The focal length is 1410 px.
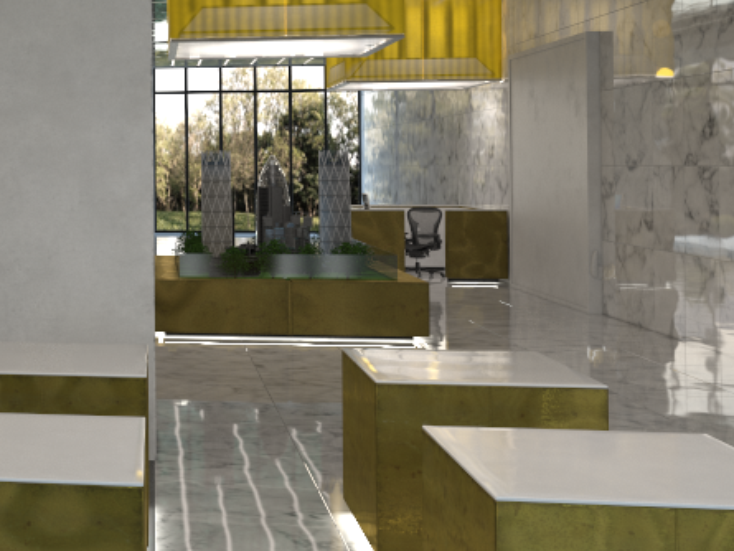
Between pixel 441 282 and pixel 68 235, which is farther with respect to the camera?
pixel 441 282

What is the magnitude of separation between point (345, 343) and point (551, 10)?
1003cm

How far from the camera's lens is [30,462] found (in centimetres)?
606

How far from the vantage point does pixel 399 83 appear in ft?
104

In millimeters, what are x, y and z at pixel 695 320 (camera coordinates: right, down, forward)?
(4093, 547, 21418)

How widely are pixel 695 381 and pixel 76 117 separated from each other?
29.0ft

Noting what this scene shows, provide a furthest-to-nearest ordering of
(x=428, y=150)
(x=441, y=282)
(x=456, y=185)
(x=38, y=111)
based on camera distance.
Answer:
(x=428, y=150), (x=456, y=185), (x=441, y=282), (x=38, y=111)

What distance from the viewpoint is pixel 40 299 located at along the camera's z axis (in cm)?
1167

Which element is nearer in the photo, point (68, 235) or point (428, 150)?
point (68, 235)

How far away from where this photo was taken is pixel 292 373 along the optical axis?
56.5ft

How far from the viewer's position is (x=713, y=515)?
6.12 meters

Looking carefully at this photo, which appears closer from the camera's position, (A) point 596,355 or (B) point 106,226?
(B) point 106,226

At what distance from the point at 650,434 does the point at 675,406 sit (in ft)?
28.3

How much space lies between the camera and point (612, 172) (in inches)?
968

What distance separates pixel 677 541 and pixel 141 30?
22.6 ft

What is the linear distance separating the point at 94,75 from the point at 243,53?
10.7 m

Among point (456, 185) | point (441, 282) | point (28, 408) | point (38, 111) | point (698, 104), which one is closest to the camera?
point (28, 408)

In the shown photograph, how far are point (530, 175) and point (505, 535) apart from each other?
23004mm

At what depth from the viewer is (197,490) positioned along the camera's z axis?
429 inches

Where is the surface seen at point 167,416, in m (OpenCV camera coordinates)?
(-1.88, 1.39, 13.96)

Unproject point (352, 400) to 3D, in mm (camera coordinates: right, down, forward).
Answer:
(-124, 829, 9996)

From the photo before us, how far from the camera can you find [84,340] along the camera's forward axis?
11741 mm

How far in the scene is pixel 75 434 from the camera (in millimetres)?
6750
